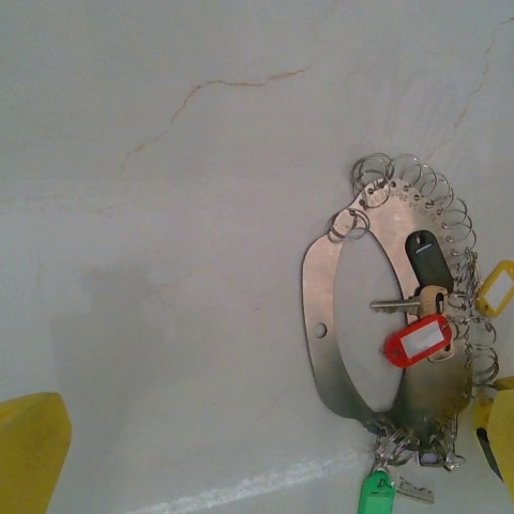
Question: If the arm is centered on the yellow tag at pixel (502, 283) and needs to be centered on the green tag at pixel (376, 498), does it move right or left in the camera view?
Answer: Left

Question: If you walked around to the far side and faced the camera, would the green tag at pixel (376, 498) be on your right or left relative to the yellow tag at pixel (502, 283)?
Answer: Right

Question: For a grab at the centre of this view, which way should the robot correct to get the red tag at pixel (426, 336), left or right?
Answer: Right

